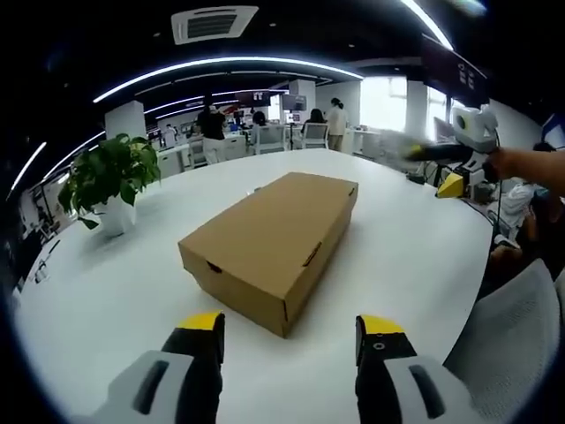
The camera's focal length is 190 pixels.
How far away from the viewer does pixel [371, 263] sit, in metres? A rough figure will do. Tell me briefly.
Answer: The depth of pixel [371, 263] is 0.29 metres.
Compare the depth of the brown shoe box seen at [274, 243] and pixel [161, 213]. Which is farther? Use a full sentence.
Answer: Out of the brown shoe box seen at [274, 243] and pixel [161, 213], the one further from the camera is pixel [161, 213].
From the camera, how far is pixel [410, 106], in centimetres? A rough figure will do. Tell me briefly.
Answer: The range from the camera to pixel [410, 106] is 299 centimetres.
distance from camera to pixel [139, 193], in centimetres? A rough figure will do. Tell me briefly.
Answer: Pixel [139, 193] sits 70 centimetres from the camera.
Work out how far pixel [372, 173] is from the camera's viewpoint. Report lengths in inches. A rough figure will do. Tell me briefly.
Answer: Pixel [372, 173] has a depth from the camera of 28 inches.
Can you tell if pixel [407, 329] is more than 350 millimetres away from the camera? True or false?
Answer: false
